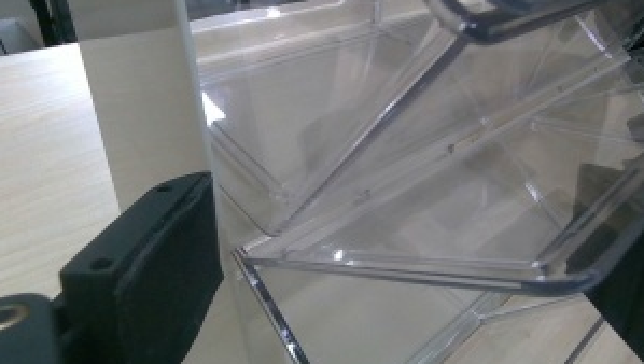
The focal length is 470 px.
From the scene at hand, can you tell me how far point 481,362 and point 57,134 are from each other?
31.9 centimetres

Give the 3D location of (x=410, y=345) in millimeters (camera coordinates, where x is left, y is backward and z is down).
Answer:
(-46, -244, 86)

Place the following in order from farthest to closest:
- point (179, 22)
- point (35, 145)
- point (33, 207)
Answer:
point (35, 145), point (33, 207), point (179, 22)

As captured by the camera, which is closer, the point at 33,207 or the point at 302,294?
the point at 302,294

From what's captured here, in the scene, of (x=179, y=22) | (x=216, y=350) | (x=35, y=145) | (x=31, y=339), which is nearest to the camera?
(x=31, y=339)

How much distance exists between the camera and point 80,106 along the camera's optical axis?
37.3cm

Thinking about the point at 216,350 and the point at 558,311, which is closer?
the point at 216,350

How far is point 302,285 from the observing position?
0.872 feet

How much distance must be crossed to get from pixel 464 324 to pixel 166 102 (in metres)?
0.213

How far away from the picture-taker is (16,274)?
0.838 feet

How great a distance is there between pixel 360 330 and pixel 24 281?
0.582ft

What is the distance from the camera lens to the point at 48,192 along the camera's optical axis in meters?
0.302

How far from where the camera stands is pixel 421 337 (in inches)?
9.78

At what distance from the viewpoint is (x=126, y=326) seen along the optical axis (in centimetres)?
6.7

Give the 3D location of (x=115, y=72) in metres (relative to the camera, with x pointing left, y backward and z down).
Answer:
(0.058, -0.134, -0.031)

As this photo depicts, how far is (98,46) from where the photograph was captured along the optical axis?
0.140m

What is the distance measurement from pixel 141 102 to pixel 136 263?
65 millimetres

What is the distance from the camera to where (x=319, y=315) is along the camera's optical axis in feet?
0.831

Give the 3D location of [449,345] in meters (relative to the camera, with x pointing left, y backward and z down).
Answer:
(-0.068, -0.246, 0.087)

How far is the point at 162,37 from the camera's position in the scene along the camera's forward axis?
0.093 metres

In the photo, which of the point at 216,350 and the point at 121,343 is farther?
the point at 216,350

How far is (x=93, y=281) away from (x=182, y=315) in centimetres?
2.3

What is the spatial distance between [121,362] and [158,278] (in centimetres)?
1.3
